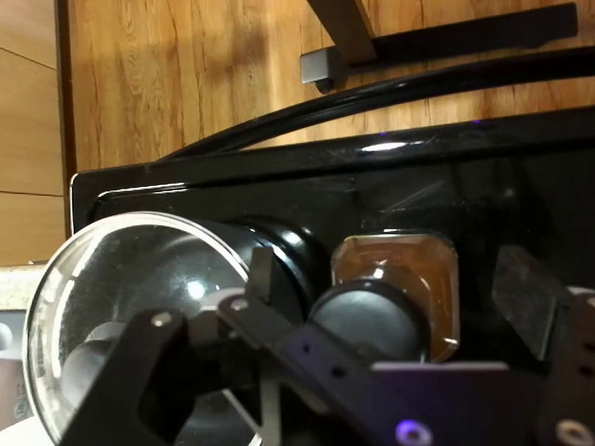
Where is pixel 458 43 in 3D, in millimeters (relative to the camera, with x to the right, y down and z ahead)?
(405, -454, 1140)

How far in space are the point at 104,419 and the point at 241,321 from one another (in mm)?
39

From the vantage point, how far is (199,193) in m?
0.401

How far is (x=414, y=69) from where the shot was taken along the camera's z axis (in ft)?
3.996

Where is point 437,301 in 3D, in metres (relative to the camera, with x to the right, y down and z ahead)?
(0.061, 0.035, 0.199)

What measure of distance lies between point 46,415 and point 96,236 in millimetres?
132

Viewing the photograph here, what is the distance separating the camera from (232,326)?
0.364 ft

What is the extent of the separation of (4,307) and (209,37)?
112.9cm

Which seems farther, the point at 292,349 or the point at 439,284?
the point at 439,284

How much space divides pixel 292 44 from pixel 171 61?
0.411m

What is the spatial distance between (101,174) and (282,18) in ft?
3.579

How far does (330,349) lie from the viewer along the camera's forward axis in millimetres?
93

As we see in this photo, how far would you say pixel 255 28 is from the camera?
4.530 feet

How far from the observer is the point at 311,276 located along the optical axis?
0.372 metres

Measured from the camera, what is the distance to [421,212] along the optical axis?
349 millimetres

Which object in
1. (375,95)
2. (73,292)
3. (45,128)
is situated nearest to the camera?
(73,292)

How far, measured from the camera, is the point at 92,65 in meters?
1.572

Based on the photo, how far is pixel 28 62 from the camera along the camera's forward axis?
53.77 inches

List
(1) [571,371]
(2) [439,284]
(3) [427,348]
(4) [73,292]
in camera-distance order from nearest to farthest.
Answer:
(1) [571,371], (3) [427,348], (2) [439,284], (4) [73,292]

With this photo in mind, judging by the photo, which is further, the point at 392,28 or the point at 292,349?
the point at 392,28

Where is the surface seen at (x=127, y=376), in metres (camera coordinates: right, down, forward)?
(-0.034, 0.031, 0.092)

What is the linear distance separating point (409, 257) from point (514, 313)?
0.065 meters

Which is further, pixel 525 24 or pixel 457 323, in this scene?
pixel 525 24
